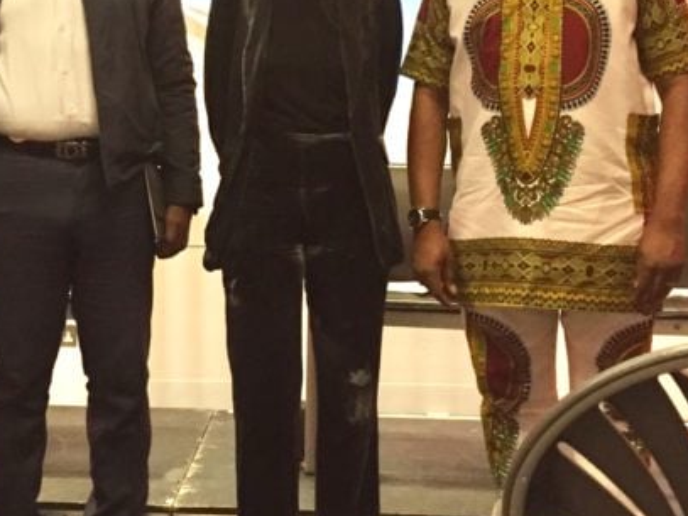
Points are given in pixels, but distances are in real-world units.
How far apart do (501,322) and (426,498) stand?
86cm

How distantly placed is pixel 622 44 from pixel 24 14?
1212 mm

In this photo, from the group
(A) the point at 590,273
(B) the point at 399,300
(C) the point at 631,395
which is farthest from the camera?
(B) the point at 399,300

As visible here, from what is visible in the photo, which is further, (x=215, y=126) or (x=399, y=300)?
(x=399, y=300)

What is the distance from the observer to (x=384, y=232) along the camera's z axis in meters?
2.44

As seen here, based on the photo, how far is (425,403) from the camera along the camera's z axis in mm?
4649

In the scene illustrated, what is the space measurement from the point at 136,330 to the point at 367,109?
0.67m

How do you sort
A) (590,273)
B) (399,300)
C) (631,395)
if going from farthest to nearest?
(399,300) → (590,273) → (631,395)

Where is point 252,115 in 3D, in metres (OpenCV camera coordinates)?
(-0.18, -0.29, 2.42)

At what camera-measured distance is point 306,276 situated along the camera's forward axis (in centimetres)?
250

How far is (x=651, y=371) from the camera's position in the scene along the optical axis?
122 centimetres

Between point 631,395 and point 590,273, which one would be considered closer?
point 631,395

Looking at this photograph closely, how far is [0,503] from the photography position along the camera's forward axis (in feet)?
8.35

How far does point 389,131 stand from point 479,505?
1892 mm

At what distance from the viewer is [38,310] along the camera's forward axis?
2486 millimetres

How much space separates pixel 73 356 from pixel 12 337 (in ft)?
6.73

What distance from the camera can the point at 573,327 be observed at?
234cm

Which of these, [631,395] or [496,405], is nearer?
[631,395]

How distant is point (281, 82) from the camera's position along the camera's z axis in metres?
2.42

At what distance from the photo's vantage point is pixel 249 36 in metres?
2.44

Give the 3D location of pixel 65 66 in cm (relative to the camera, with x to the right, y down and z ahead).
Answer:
(-59, -40, 247)

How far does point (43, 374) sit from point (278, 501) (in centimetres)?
55

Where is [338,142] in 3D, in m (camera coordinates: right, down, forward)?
(-0.01, -0.23, 2.43)
